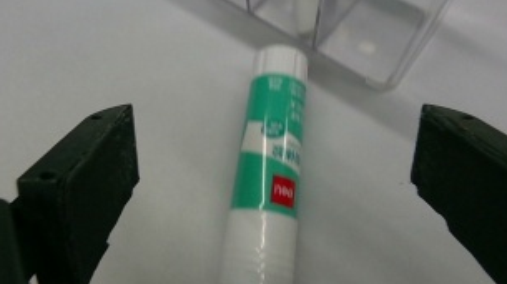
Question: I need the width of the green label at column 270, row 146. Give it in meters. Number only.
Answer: 0.022

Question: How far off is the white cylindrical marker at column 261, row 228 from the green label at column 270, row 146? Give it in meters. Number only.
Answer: 0.029

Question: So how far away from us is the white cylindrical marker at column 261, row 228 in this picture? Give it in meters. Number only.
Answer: 0.122

